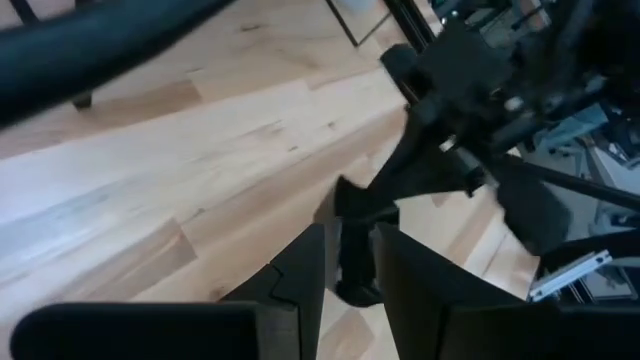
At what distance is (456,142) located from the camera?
0.761ft

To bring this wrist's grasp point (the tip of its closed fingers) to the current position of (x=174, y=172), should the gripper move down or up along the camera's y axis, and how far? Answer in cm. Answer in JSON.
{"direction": "up", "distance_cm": 2.9}

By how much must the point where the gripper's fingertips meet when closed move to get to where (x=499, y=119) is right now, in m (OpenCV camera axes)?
(0.106, -0.061, 0.102)

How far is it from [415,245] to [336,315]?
0.280 m

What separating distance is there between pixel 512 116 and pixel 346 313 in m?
0.248

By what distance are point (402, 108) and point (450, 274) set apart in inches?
20.28

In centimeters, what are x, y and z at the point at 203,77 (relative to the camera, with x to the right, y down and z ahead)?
(-12.8, -11.4, 34.9)

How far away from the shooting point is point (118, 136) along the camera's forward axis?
27.9 cm

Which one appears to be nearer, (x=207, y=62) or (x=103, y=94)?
(x=103, y=94)

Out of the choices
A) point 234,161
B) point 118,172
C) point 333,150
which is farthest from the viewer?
point 333,150

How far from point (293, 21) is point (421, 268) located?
0.474 m

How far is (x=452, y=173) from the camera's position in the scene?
0.806 ft

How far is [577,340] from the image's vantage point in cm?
3.6

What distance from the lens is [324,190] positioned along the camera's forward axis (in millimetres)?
390

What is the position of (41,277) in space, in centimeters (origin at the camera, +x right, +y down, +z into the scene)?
(-19.2, 6.4, 22.0)

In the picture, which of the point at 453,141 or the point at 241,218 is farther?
the point at 241,218

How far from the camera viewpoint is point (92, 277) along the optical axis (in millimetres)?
235

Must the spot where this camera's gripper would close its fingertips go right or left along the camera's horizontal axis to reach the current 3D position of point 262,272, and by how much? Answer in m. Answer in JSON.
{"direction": "left", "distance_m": 0.023}

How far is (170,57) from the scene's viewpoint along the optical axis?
13.17 inches

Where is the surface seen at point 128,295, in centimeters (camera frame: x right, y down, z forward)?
(-14.7, 8.5, 24.4)

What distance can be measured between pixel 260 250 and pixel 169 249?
0.271 feet

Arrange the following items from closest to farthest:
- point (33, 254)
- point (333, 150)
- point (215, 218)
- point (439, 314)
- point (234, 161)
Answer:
point (439, 314)
point (33, 254)
point (215, 218)
point (234, 161)
point (333, 150)

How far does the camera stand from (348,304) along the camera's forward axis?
0.350 metres

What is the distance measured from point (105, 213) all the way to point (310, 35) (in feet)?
1.192

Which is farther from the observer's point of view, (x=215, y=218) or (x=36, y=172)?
(x=215, y=218)

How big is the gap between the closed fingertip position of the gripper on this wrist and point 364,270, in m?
0.216

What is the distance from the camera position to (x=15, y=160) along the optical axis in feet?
0.766
